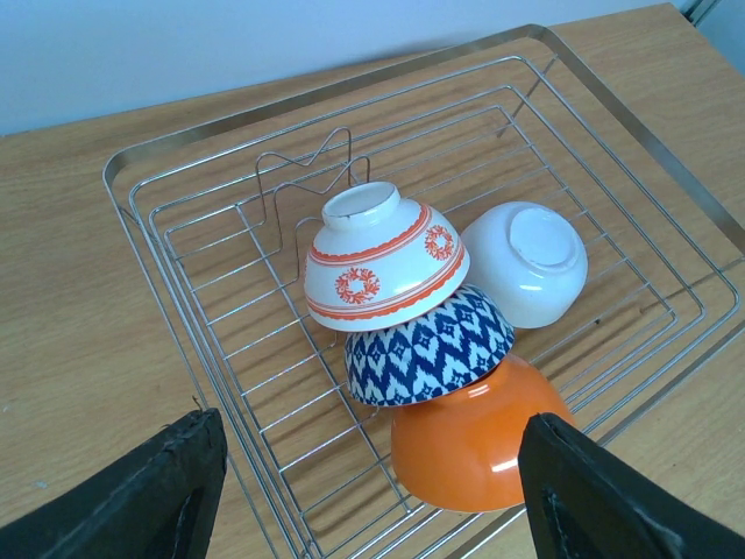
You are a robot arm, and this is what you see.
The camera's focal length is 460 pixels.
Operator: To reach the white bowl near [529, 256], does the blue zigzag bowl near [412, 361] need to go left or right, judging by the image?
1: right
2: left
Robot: 1: right
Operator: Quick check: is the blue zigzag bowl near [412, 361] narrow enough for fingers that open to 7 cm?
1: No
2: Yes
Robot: 2: Yes
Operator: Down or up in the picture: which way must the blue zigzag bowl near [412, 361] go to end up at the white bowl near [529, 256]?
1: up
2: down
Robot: 1: up
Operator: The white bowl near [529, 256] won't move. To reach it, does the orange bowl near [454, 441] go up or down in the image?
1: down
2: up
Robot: 2: up
